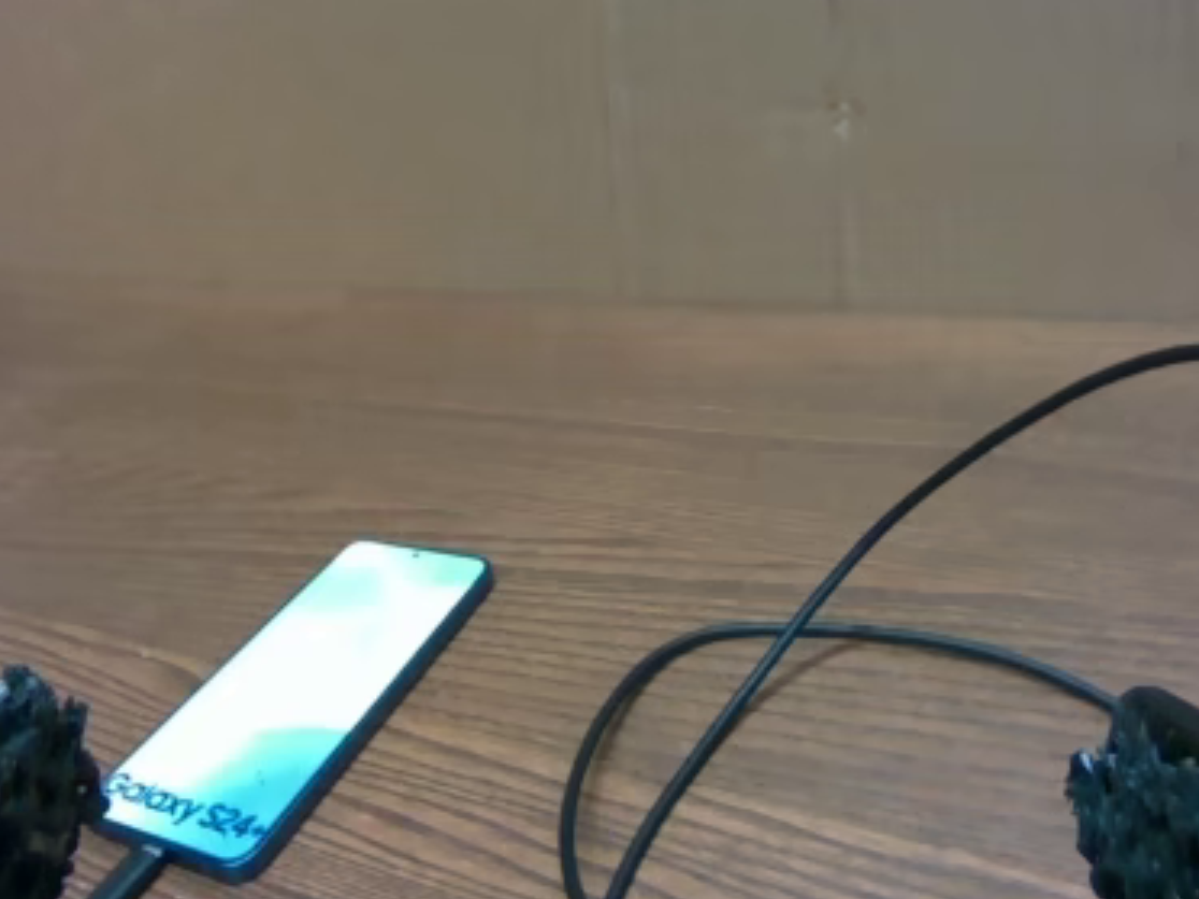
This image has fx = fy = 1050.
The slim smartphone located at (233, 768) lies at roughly 34.9 centimeters from the camera.
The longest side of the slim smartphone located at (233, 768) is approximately 15.3 centimeters.
